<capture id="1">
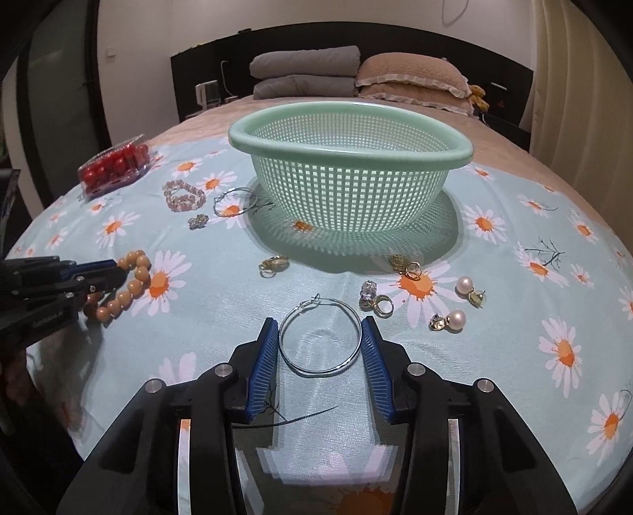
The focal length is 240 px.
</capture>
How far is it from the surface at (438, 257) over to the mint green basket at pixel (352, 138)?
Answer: 19.1 cm.
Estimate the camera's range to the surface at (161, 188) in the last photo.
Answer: 26.9 cm.
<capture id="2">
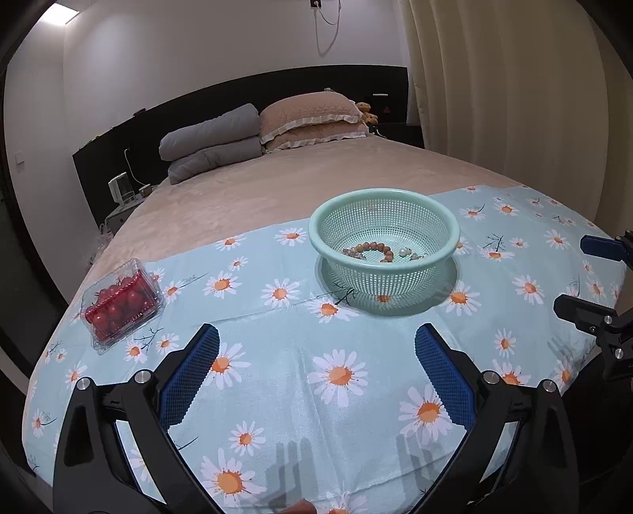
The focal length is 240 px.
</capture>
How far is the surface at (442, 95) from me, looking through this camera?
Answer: 125.9 cm.
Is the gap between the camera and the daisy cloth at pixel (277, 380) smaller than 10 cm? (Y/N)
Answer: N.
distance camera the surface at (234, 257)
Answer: 42.5 cm.
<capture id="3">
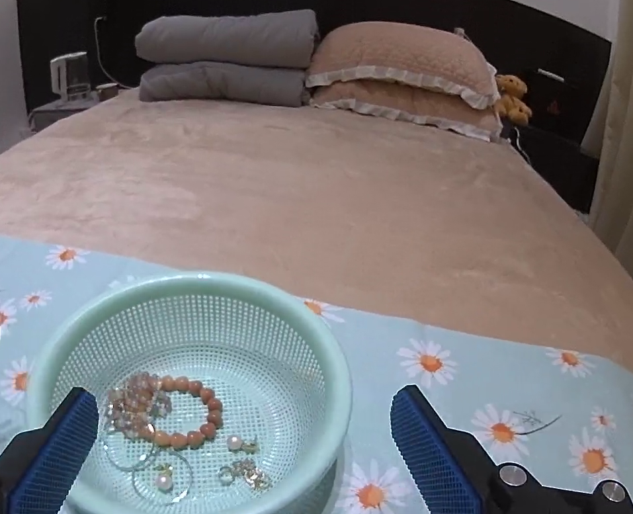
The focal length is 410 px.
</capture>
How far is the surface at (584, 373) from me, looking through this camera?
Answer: 36.6 cm.
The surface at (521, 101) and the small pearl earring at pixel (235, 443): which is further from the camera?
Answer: The surface at (521, 101).
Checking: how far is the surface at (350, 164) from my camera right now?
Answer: 83.2 cm.
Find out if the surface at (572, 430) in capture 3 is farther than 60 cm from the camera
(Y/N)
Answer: N.
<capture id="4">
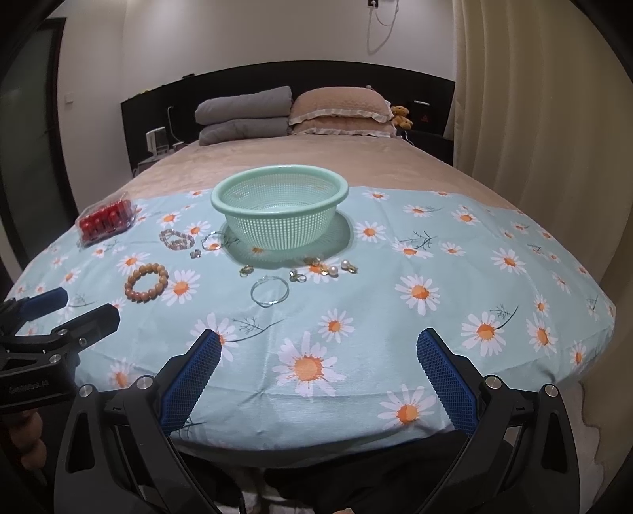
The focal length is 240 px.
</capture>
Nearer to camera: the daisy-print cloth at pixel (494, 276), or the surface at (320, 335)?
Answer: The surface at (320, 335).
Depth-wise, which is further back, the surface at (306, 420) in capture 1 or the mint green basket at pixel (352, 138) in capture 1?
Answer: The mint green basket at pixel (352, 138) in capture 1.
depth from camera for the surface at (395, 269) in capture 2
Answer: 23.9 cm.
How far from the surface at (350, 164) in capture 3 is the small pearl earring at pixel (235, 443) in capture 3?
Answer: 66.2 cm.
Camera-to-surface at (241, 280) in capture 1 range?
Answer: 15.2 cm.
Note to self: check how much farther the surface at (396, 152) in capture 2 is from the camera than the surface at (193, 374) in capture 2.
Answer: 87.9 cm.
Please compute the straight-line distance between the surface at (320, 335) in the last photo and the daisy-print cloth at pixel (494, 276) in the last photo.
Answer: 26.2 cm.
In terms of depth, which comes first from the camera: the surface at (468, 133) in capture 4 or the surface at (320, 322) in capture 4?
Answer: The surface at (320, 322) in capture 4.
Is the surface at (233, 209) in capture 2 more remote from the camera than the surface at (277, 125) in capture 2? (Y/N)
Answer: N.
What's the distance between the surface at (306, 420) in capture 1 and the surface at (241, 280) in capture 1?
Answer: 9.4 cm.
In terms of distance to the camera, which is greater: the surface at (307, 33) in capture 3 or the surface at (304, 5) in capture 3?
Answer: The surface at (304, 5) in capture 3.
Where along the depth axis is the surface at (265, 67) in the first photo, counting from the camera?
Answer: 105.3 cm.
